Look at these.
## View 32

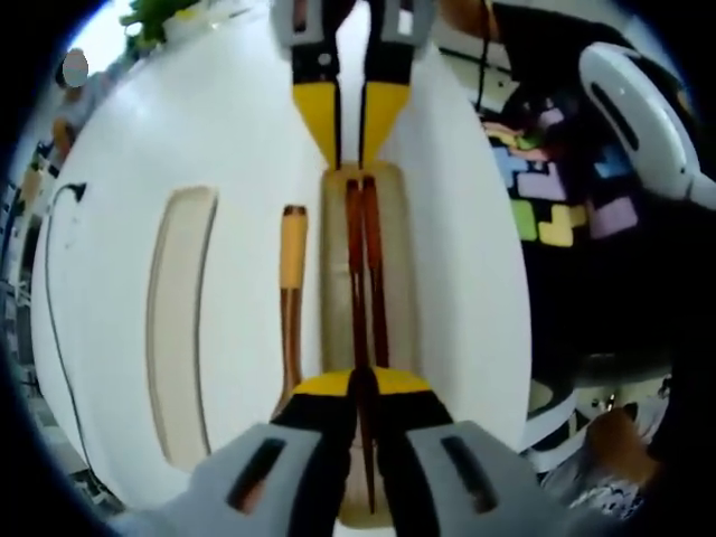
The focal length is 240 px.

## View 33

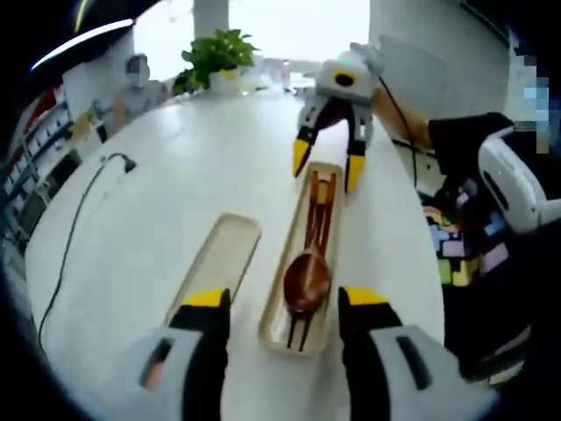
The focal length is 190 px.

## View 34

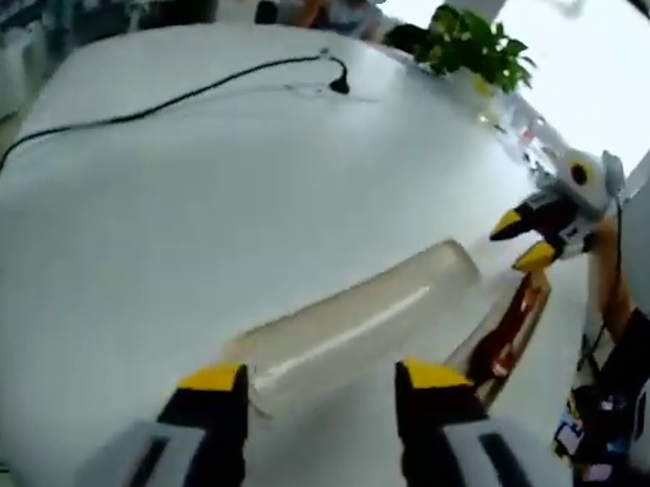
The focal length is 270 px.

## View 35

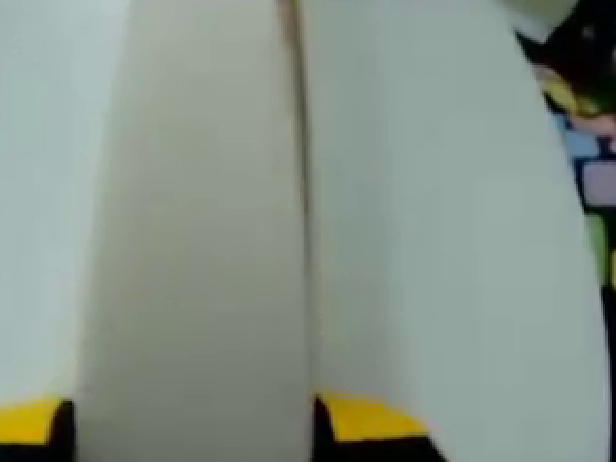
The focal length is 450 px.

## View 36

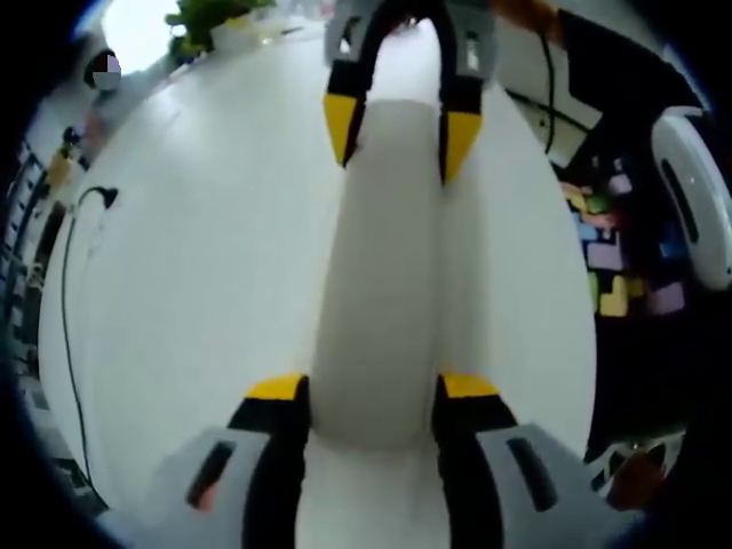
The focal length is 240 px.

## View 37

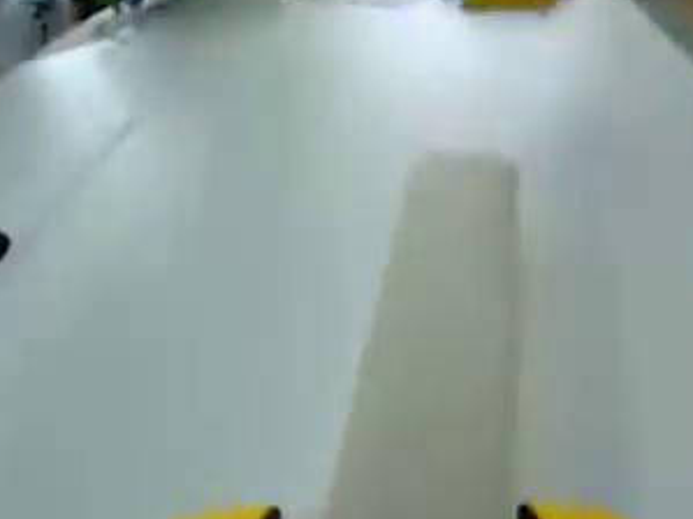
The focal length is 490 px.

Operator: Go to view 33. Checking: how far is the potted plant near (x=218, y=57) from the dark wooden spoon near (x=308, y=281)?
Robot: I'd say 92.7 centimetres.
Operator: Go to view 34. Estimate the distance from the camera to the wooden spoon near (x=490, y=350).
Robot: Around 17.2 centimetres.
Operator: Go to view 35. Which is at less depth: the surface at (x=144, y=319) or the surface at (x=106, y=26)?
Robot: The surface at (x=144, y=319) is closer.
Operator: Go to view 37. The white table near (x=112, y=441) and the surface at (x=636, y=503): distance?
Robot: About 21.9 centimetres.
